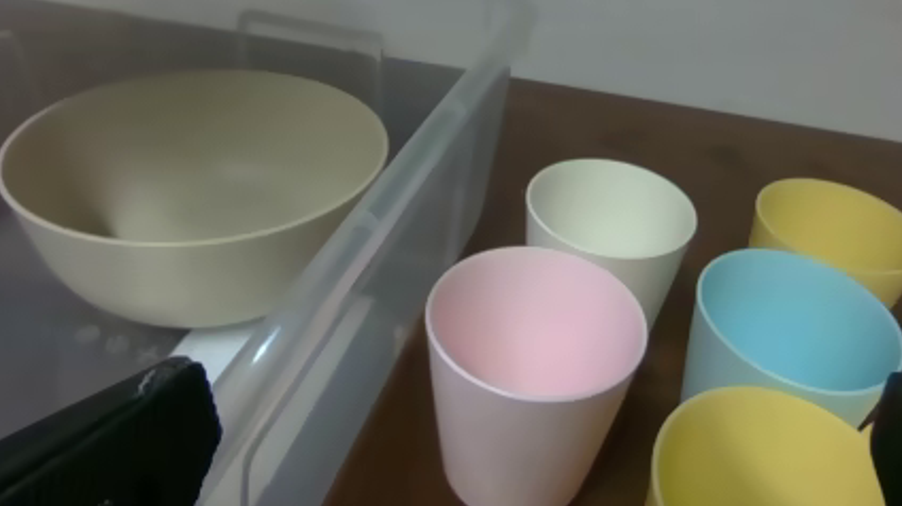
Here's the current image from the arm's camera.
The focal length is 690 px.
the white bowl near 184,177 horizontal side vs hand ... Left.
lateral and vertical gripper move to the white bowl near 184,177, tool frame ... Left: 7.7 inches, down: 3.5 inches.
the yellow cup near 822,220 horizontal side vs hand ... Right.
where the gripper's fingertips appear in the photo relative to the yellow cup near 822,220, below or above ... Below.
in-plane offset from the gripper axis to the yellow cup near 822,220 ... Right: 5.7 inches, down: 3.8 inches.
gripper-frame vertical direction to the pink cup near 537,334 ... Down.
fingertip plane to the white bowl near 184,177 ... 10.6 inches.
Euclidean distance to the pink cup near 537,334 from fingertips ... 7.5 inches.
